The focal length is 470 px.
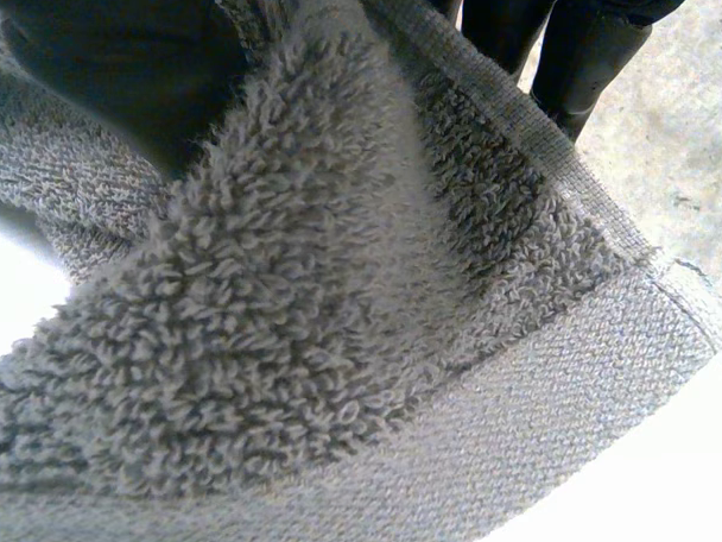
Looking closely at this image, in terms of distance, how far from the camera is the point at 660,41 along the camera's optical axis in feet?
1.68

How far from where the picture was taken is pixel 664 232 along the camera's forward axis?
572mm

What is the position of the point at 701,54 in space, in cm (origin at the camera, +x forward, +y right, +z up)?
(50.1, 36.7, 23.4)

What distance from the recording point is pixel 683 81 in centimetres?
51.5

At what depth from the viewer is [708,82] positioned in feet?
1.66

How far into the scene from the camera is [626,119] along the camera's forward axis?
1.804 ft

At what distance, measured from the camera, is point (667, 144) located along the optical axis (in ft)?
1.77

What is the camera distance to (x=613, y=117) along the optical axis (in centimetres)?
55.5

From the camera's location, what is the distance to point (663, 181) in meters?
0.55
